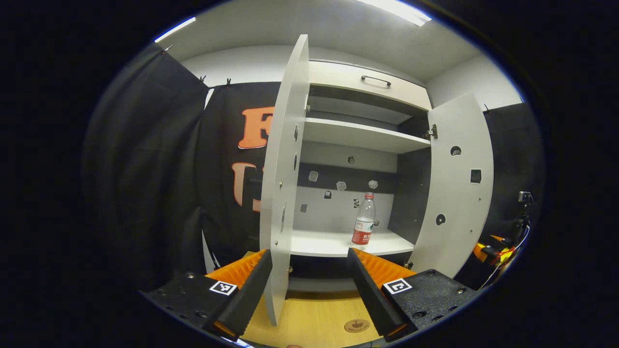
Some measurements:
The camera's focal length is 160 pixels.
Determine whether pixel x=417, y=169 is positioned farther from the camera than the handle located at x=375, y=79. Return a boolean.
true
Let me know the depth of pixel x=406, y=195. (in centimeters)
approx. 59.3 centimeters
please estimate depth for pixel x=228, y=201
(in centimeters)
approx. 89.6 centimeters
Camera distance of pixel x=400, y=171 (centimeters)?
approx. 67.4 centimeters
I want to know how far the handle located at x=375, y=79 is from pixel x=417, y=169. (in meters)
approx. 0.437 meters
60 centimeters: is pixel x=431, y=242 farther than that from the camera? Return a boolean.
false
